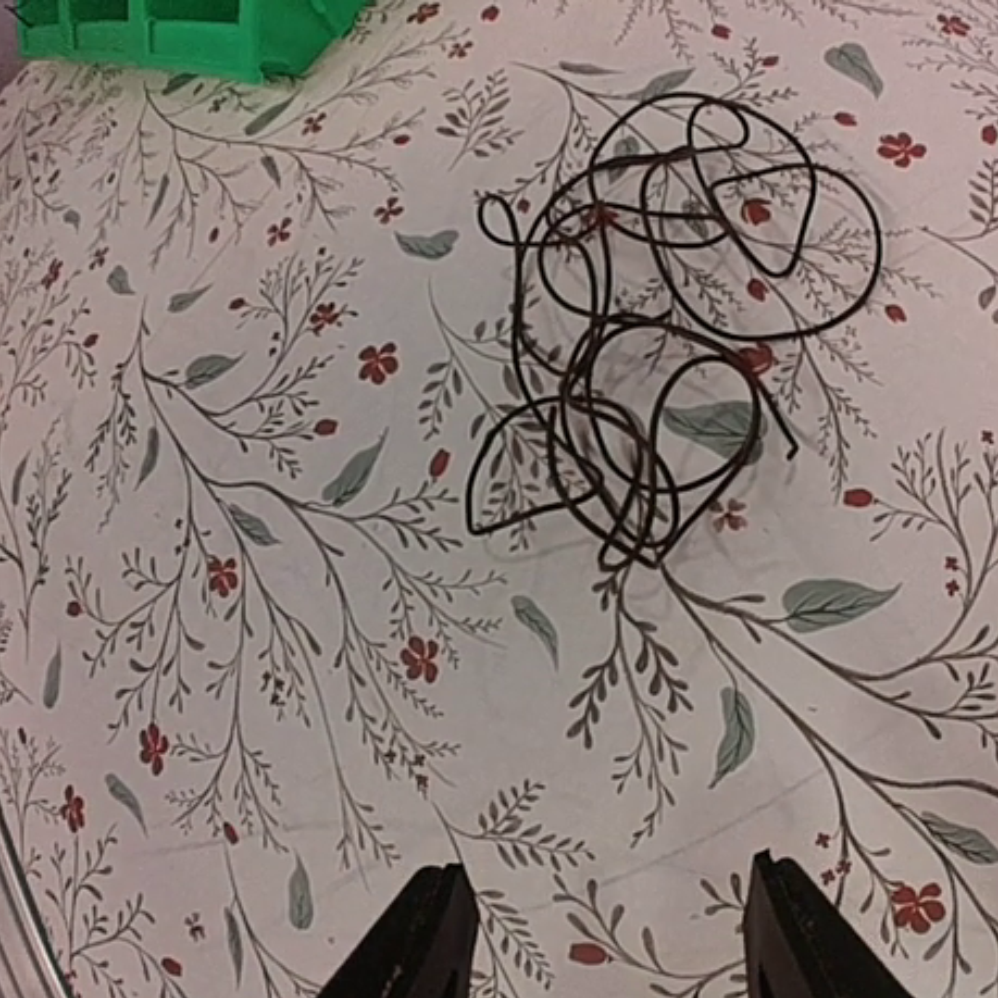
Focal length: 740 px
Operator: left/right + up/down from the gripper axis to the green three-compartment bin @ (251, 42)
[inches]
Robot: left 6.2, then up 6.7
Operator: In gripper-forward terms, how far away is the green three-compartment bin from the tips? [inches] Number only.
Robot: 10.6
